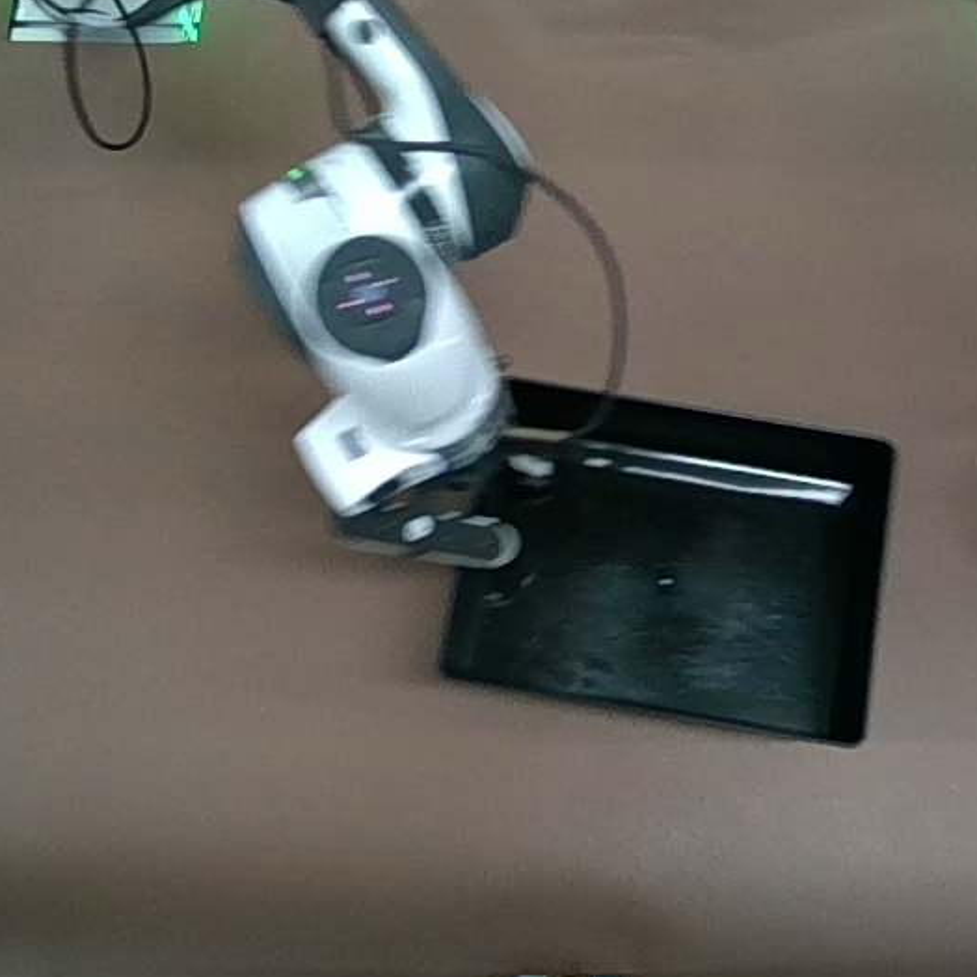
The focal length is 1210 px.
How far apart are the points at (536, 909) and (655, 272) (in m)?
0.586
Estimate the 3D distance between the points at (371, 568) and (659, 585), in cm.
25.8
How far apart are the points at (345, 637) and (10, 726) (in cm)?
29.0
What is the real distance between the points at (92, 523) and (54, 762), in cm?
20.9
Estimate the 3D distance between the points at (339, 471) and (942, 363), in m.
0.627
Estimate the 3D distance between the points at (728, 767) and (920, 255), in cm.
52.6
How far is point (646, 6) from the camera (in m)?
1.258
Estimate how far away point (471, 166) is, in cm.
69.4
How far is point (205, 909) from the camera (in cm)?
98.3
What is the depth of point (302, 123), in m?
1.227
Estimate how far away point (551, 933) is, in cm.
97.3
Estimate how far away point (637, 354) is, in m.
1.144
